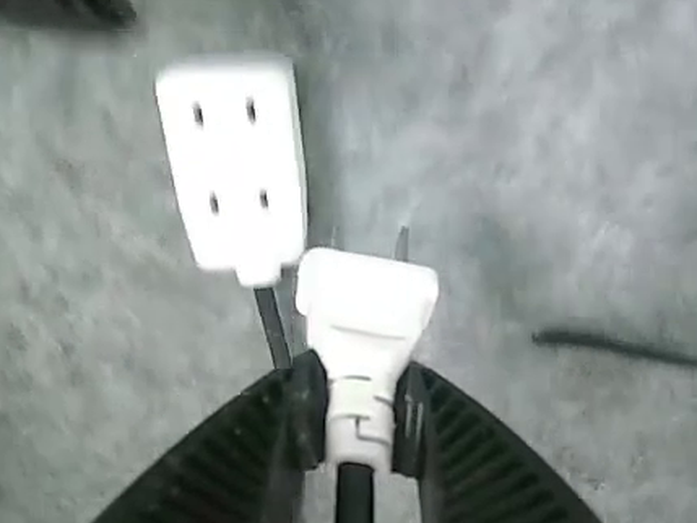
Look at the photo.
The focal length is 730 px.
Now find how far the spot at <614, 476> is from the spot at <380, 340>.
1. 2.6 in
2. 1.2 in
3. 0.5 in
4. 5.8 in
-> 4. 5.8 in
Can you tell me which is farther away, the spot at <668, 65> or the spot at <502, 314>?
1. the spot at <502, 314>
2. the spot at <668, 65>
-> 1. the spot at <502, 314>
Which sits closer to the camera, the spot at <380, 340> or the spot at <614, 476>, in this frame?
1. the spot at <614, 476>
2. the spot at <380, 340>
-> 2. the spot at <380, 340>
